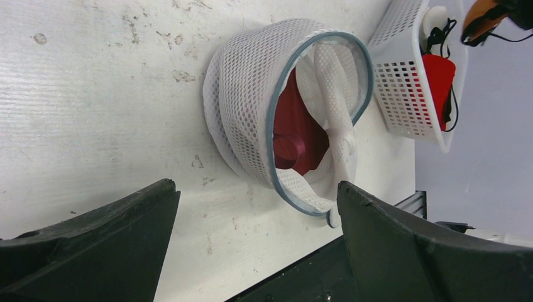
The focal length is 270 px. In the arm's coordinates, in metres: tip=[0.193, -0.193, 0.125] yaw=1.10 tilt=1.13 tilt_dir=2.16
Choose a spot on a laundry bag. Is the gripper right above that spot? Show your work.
Laundry bag: pixel (296, 45)
Where the gripper would land: (160, 176)
Gap right in the image ≈ 0.026 m
Gap up in the image ≈ 0.084 m
Image right, in the arm's axes = (cos(yaw), sin(yaw)) = (cos(1.10), sin(1.10)) = (0.454, 0.891)
Image up, in the arm's axes = (-sin(yaw), cos(yaw)) = (-0.891, 0.454)
Move = gap right × image right + gap up × image up = 0.026 × (0.454, 0.891) + 0.084 × (-0.891, 0.454) = (-0.063, 0.061) m
Target = tip + move = (0.193, -0.193) + (-0.063, 0.061) = (0.130, -0.132) m
Distance to move = √((-0.063)² + 0.061²) = 0.088 m
Lined up (within 0.02 m)? 0.088 ≥ 0.02, so no
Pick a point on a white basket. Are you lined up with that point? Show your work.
White basket: pixel (402, 91)
Where the gripper would land: (160, 176)
Gap right in the image ≈ 0.383 m
Gap up in the image ≈ 0.134 m
Image right, in the arm's axes = (cos(yaw), sin(yaw)) = (cos(1.10), sin(1.10)) = (0.454, 0.891)
Image up, in the arm's axes = (-sin(yaw), cos(yaw)) = (-0.891, 0.454)
Move = gap right × image right + gap up × image up = 0.383 × (0.454, 0.891) + 0.134 × (-0.891, 0.454) = (0.054, 0.402) m
Target = tip + move = (0.193, -0.193) + (0.054, 0.402) = (0.247, 0.209) m
Distance to move = √(0.054² + 0.402²) = 0.406 m
Lined up (within 0.02 m)? 0.406 ≥ 0.02, so no
